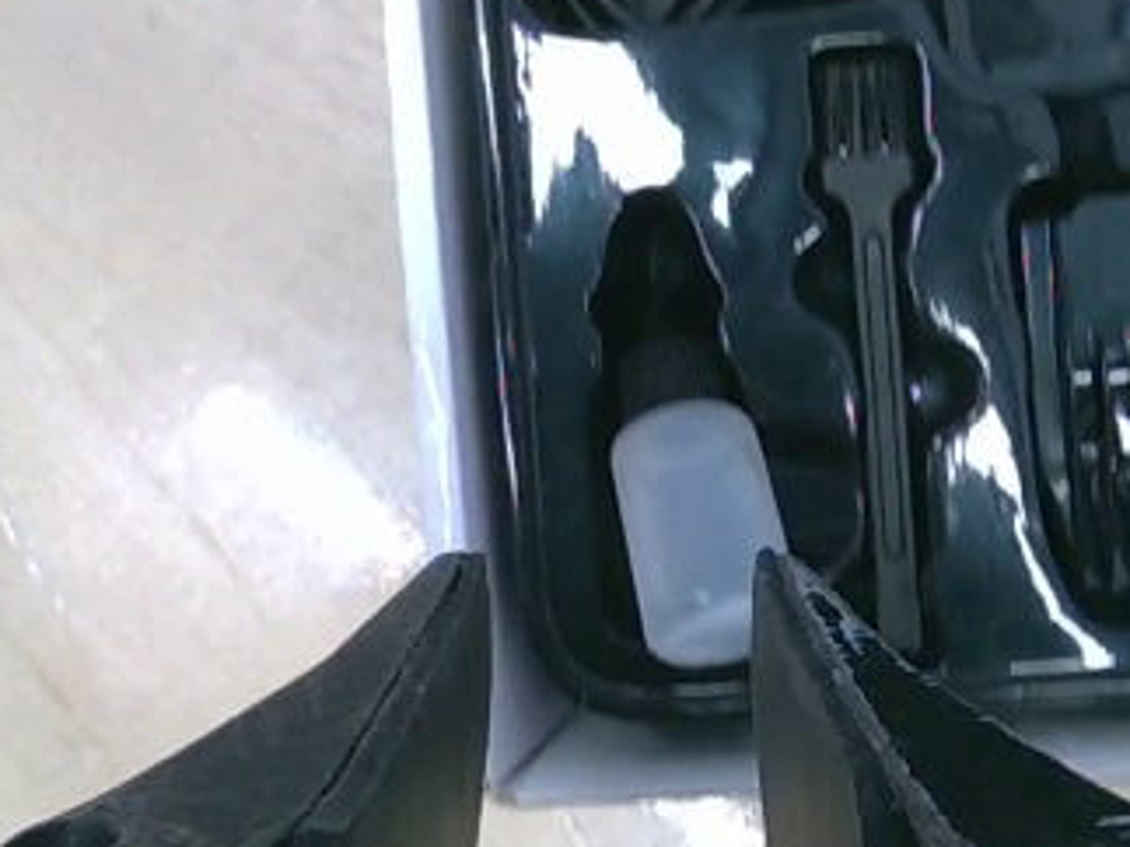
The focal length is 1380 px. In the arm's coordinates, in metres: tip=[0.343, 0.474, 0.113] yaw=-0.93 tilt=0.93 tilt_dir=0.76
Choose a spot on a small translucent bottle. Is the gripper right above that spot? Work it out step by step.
Small translucent bottle: pixel (697, 509)
Going straight down, the gripper lands at: (666, 560)
Offset right in the picture ≈ 0.004 m
Offset up in the picture ≈ 0.007 m
Picture right, in the arm's axes = (cos(yaw), sin(yaw)) = (cos(-0.93), sin(-0.93)) = (0.598, -0.802)
Picture up, in the arm's axes = (-sin(yaw), cos(yaw)) = (0.802, 0.598)
Move = offset right × picture right + offset up × picture up = 0.004 × (0.598, -0.802) + 0.007 × (0.802, 0.598) = (0.008, 0.001) m
Target = tip + move = (0.343, 0.474) + (0.008, 0.001) = (0.351, 0.475) m
Length of the move = √(0.008² + 0.001²) = 0.008 m
Lined up (within 0.02 m)? 0.008 < 0.02, so yes
